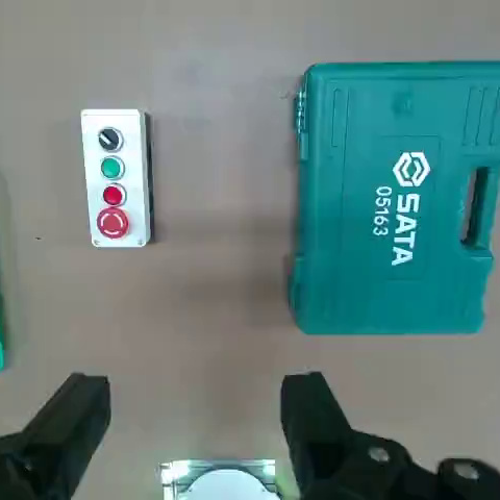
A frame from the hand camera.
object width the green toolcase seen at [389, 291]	26 centimeters
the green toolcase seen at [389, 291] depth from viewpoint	53 centimeters
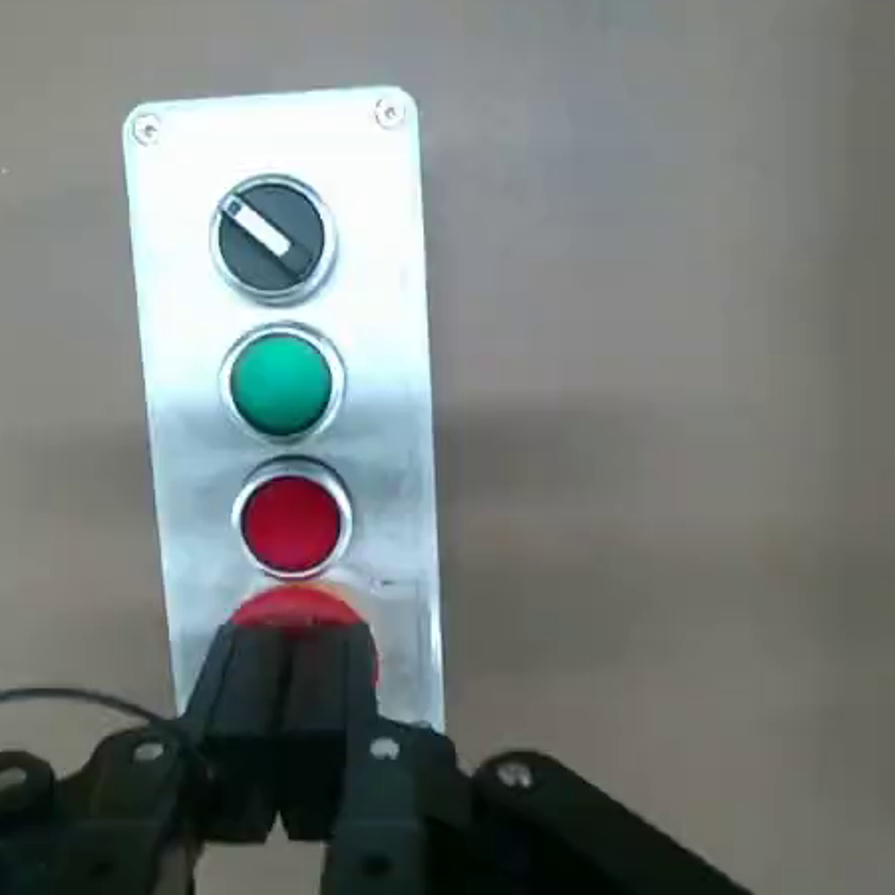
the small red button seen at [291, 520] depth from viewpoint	18 centimeters
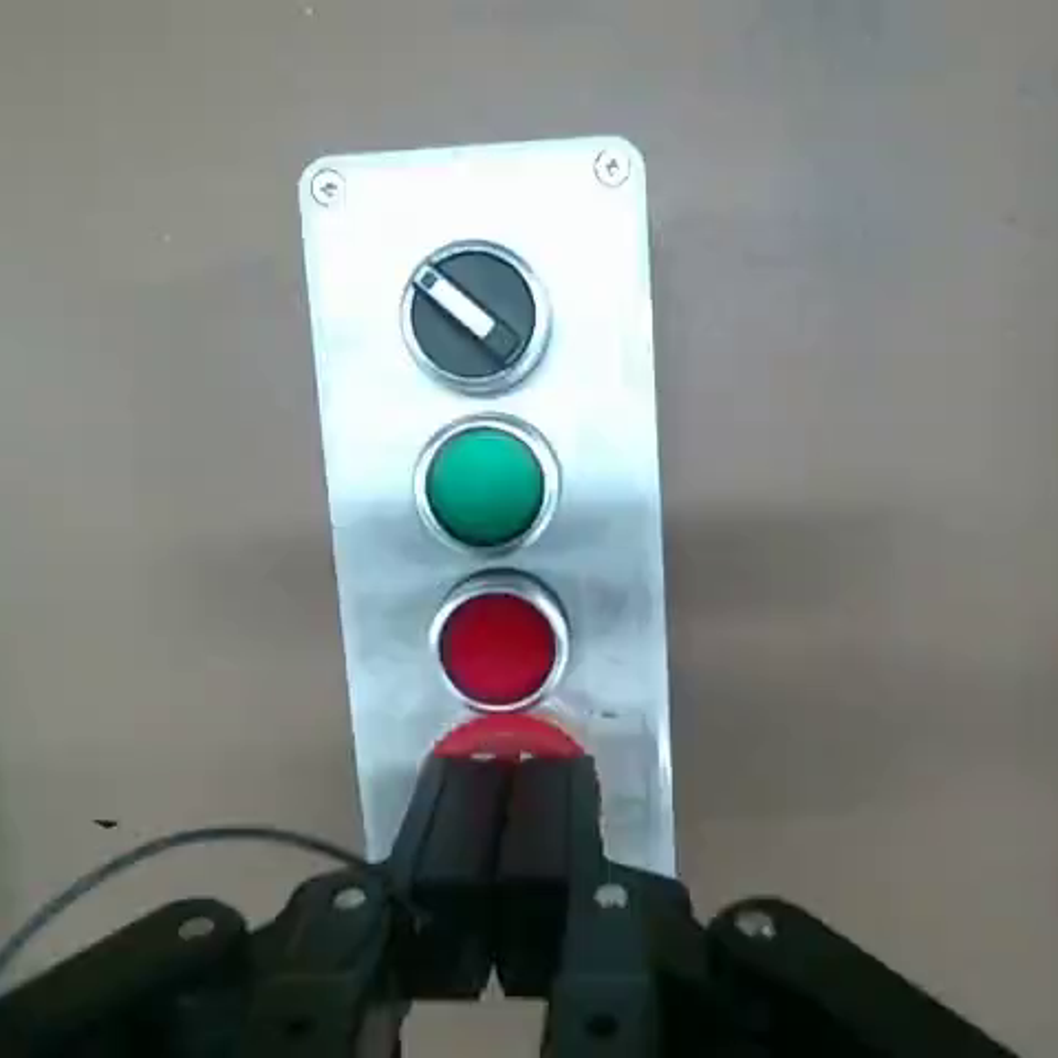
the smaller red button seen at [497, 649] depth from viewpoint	17 centimeters
